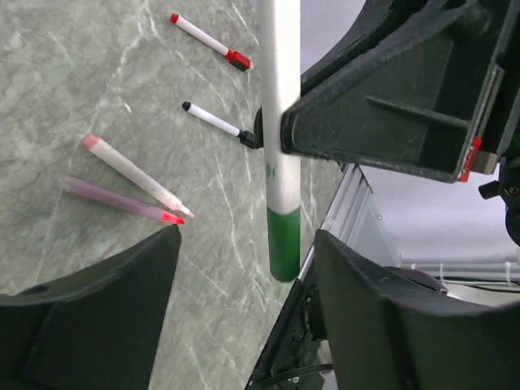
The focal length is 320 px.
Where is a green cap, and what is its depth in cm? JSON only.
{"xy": [283, 244], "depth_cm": 11.6}
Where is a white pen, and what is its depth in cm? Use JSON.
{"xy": [280, 65], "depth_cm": 9.5}
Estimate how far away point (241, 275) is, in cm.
34.4
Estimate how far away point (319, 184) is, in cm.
48.8
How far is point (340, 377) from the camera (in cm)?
9.8
